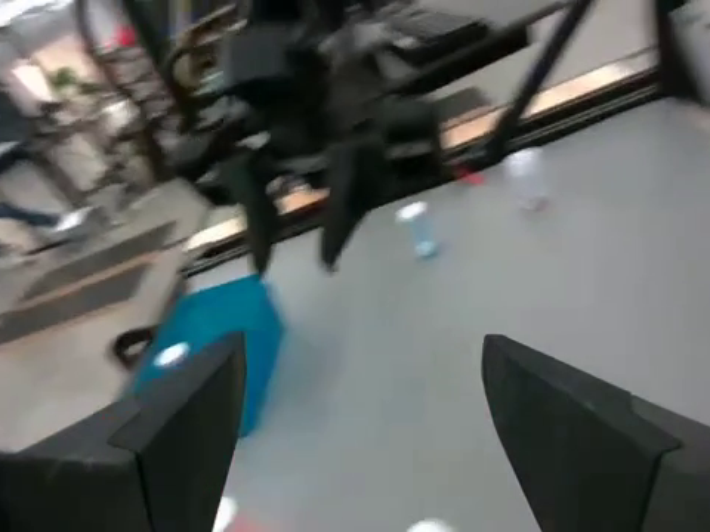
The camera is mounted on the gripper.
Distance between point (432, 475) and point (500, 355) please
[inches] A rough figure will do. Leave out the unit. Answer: 12
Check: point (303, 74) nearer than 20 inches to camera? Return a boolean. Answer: true
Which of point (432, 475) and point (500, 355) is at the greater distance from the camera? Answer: point (432, 475)
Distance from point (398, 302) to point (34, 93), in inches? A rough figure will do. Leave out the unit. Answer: 162
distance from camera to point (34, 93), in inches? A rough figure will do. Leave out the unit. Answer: 138
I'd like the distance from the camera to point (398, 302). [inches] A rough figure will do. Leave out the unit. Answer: 21
